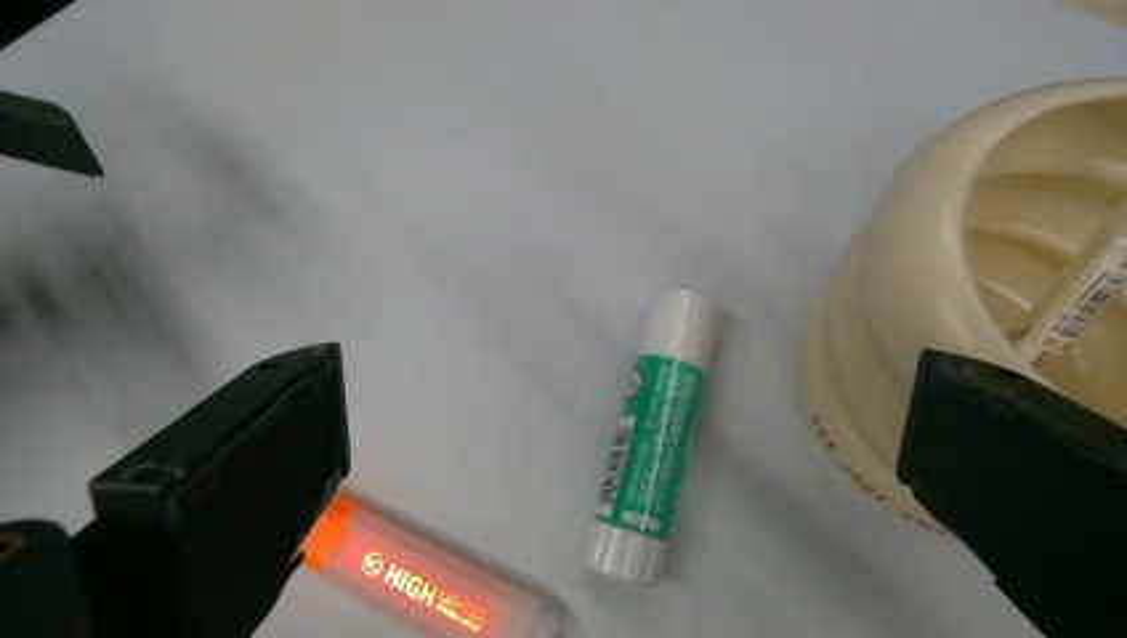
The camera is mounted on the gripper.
Q: gripper aperture needed for the glue stick at (631, 525)? Answer in m.
A: 0.023 m
Q: The glue stick at (631, 525) and the frosted pen at (1091, 285): which is further from the camera?
A: the glue stick
Q: I'd like the real length of the glue stick at (631, 525), please. Answer in m.
A: 0.095 m
